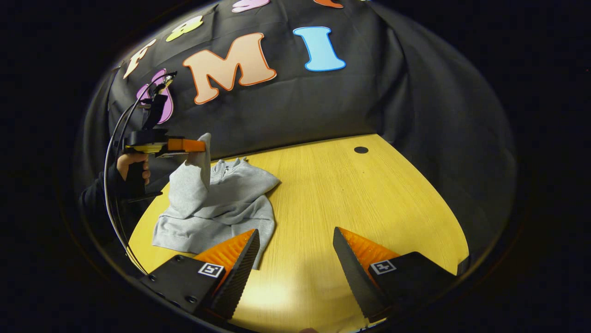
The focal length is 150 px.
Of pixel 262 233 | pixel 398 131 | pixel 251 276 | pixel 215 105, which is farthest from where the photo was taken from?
pixel 398 131

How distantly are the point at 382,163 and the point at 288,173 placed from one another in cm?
33.0

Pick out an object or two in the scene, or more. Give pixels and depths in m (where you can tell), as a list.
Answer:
- sleeve (193, 182)
- garment (221, 208): 0.340 m

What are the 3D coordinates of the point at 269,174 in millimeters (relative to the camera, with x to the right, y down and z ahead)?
(-85, 16, 474)

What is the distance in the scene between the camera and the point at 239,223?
333mm

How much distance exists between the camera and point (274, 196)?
41.7 centimetres

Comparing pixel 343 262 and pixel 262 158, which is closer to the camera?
pixel 343 262

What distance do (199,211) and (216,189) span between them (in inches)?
4.37

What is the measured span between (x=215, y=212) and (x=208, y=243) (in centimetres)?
10.0

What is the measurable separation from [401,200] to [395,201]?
2.0 cm

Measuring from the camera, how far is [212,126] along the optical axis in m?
0.570

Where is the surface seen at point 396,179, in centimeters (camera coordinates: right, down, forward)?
(29.8, 3.0, 36.7)

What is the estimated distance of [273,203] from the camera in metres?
0.392

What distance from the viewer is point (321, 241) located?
0.880ft

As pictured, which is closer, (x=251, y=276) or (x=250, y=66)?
(x=251, y=276)

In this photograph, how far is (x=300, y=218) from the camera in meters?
0.332

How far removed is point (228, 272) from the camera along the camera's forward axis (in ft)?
0.211

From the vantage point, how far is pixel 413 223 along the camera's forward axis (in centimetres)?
23.5
